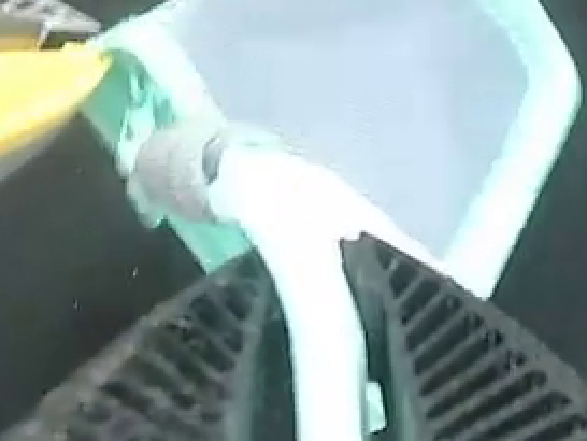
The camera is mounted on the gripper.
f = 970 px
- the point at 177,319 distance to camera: 5 inches
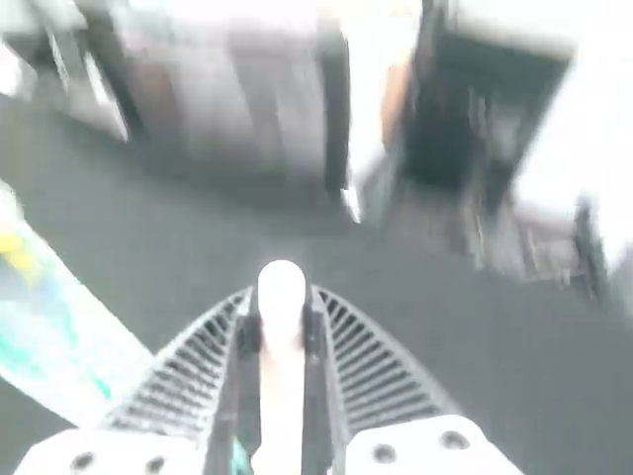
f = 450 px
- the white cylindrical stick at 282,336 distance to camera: 5 inches
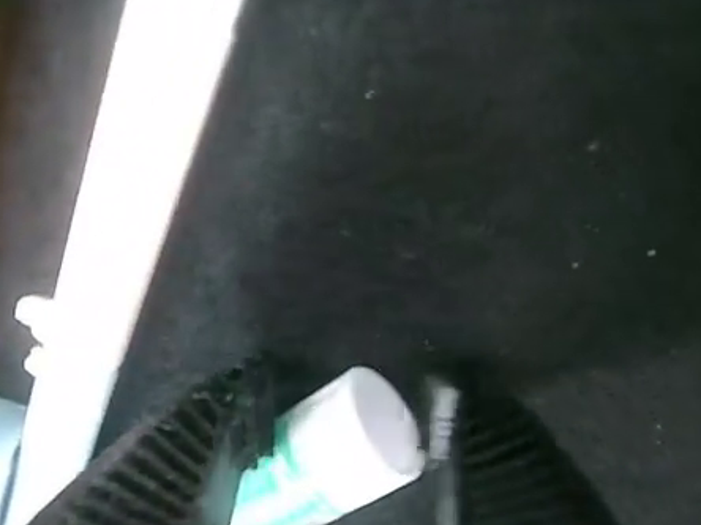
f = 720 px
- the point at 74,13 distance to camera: 4 inches
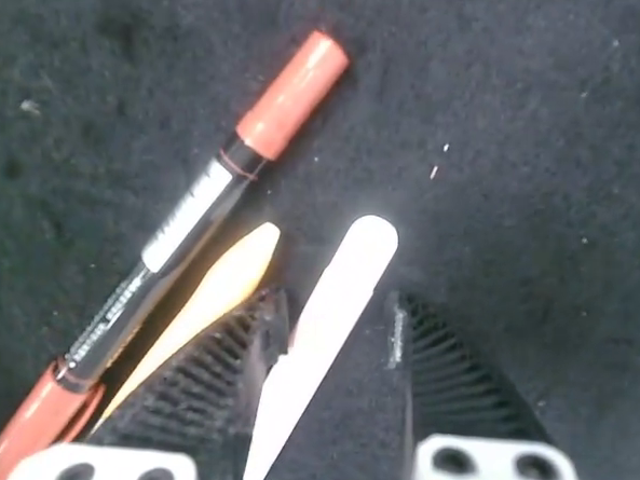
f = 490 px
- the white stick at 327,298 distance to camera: 5 inches
